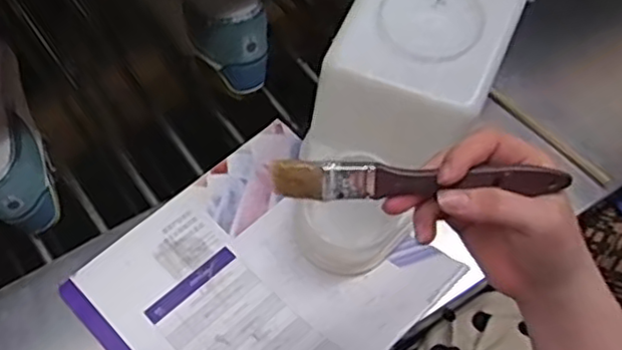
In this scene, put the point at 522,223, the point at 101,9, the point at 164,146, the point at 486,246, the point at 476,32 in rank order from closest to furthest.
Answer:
the point at 522,223
the point at 486,246
the point at 476,32
the point at 164,146
the point at 101,9

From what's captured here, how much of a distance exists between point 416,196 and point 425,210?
14mm

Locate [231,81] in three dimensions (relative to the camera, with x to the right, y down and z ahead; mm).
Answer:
(-88, -101, 717)

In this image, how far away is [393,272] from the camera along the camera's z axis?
643mm

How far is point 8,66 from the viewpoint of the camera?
686 millimetres

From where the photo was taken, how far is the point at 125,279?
1.955 feet

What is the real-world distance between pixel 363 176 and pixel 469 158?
0.062 metres

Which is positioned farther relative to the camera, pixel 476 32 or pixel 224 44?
pixel 224 44

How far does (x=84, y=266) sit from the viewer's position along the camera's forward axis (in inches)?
23.63

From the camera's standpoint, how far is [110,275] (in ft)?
1.955

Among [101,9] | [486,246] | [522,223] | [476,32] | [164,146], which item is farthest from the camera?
[101,9]

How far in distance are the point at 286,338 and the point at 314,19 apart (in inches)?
16.46

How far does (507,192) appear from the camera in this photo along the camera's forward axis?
0.423 m

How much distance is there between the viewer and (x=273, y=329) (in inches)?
23.39

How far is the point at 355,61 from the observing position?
0.559 m

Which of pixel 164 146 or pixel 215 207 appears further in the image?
pixel 164 146

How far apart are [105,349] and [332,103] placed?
0.298m

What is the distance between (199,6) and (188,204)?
21.1 cm

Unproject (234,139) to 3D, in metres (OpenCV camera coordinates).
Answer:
(-0.091, -0.041, 0.765)

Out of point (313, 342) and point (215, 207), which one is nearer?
point (313, 342)

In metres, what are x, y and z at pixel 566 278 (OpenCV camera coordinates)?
(0.153, 0.064, 0.436)

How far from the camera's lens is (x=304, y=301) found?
2.014 feet

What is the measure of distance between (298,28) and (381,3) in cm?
27.8
